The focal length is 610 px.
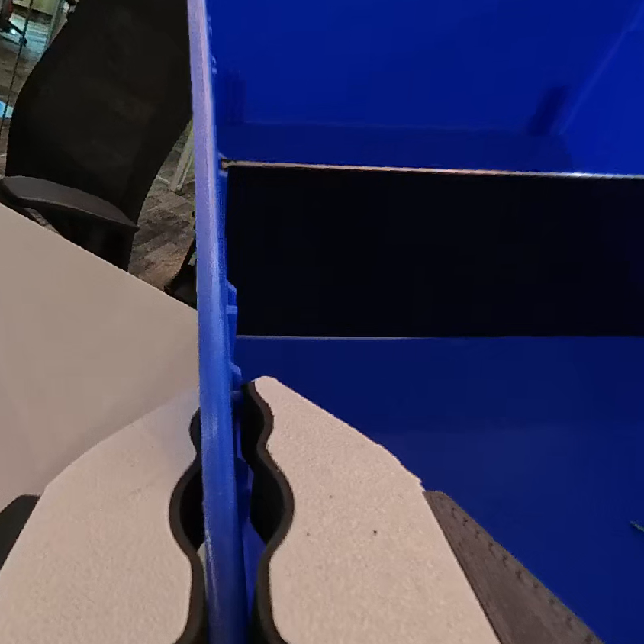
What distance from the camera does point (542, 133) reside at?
1.145 feet

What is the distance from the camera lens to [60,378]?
1.435 feet

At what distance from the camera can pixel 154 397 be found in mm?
483

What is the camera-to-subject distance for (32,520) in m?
0.08

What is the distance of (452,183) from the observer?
7.51 inches

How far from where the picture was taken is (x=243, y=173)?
173 millimetres

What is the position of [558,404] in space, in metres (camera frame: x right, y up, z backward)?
(0.083, -0.034, -0.237)

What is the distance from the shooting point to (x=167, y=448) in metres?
0.10

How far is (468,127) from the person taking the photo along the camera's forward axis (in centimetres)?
34.0

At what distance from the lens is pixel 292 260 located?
20.2cm
